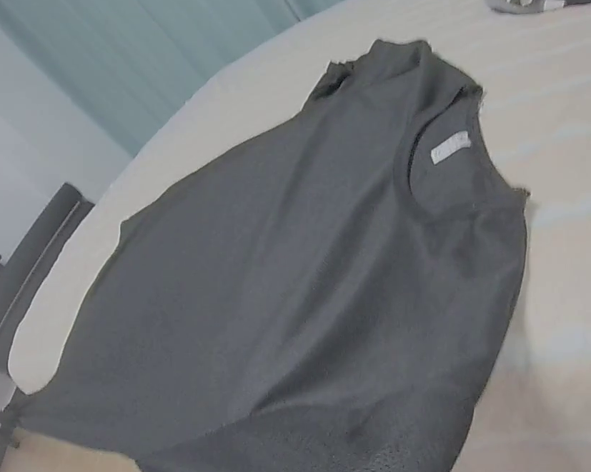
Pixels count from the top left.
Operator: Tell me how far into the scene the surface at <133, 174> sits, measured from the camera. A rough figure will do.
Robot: About 111 centimeters from the camera.
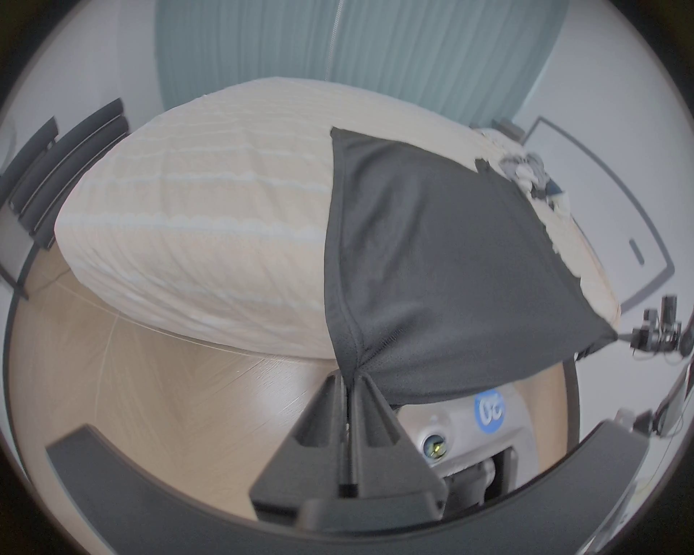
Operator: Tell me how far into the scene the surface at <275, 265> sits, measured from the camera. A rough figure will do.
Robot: About 16 centimeters from the camera.
